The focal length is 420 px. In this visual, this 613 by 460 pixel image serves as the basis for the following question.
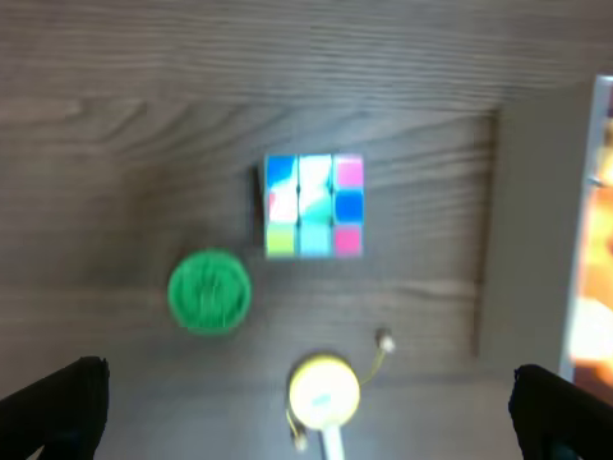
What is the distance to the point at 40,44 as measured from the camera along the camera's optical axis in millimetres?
255

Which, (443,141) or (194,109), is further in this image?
(443,141)

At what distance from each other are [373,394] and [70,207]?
24.9cm

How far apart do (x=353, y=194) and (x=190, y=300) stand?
122 millimetres

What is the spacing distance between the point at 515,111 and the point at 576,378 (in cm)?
19.1

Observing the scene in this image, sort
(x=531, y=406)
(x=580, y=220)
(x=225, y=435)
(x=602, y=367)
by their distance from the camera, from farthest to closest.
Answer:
(x=225, y=435) > (x=602, y=367) > (x=580, y=220) > (x=531, y=406)

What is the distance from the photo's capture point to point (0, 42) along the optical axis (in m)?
0.252

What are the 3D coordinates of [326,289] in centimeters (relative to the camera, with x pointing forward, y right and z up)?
(29.6, 1.4, -4.2)

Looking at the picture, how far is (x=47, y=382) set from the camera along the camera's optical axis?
0.254 ft

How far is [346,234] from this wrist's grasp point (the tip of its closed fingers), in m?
0.145

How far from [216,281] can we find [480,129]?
21.3 centimetres

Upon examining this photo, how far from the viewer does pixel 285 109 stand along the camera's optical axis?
278 millimetres

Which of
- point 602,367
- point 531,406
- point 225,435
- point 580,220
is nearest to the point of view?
point 531,406

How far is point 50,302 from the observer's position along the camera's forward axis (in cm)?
27.4

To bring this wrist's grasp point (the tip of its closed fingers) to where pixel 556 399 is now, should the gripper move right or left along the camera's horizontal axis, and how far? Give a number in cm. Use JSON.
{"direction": "right", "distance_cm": 4.7}

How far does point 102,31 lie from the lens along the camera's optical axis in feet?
0.847

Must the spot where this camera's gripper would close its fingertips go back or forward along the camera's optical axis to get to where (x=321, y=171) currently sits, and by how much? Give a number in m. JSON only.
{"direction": "forward", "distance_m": 0.134}

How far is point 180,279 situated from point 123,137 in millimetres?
99

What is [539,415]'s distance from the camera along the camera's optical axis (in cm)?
8.3

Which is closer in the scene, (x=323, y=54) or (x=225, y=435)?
(x=323, y=54)

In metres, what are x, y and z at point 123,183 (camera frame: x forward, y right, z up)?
(0.271, -0.119, 0.030)

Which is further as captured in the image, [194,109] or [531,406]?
[194,109]

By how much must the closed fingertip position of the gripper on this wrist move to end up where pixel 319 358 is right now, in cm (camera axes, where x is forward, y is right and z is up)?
(20.5, 0.9, -5.9)

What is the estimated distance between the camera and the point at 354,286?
29.9 centimetres

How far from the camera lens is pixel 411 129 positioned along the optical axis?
11.43 inches

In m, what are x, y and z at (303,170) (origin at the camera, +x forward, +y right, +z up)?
(0.228, -0.002, 0.033)

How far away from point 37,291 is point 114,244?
5.8 centimetres
